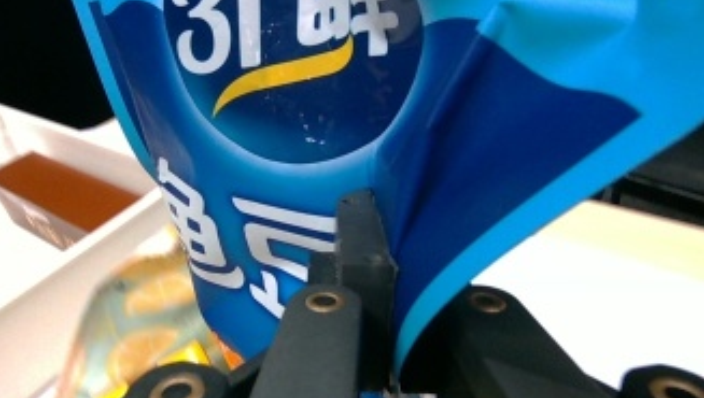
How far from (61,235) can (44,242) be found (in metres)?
0.059

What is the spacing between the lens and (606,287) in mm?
329

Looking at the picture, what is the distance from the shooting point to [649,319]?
30.6 centimetres

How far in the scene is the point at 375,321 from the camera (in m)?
0.079

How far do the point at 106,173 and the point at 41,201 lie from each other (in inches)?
2.04

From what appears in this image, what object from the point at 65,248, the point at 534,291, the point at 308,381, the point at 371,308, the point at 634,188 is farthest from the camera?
the point at 634,188

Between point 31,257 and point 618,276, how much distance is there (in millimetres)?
465

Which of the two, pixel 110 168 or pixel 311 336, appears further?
pixel 110 168

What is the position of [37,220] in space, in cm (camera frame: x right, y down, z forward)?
(-25.9, 1.8, 37.4)

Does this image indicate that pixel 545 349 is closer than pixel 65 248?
Yes

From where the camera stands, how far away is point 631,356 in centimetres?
28.6

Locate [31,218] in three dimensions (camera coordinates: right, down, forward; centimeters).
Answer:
(-27.0, 1.6, 38.1)

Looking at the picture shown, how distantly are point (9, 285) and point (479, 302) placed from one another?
41.2cm

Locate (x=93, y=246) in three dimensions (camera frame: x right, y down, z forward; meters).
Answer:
(-0.158, 0.029, 0.278)

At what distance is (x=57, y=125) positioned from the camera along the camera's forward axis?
1.339 feet

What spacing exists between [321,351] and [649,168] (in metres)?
0.940

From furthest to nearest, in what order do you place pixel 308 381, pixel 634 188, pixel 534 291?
pixel 634 188 → pixel 534 291 → pixel 308 381

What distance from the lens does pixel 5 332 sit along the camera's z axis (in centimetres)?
24.7

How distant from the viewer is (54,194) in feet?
1.196

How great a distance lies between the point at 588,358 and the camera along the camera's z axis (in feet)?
0.939

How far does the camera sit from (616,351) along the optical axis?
28.8 centimetres

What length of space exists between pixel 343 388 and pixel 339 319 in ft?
0.044

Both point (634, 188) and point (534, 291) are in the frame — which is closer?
point (534, 291)
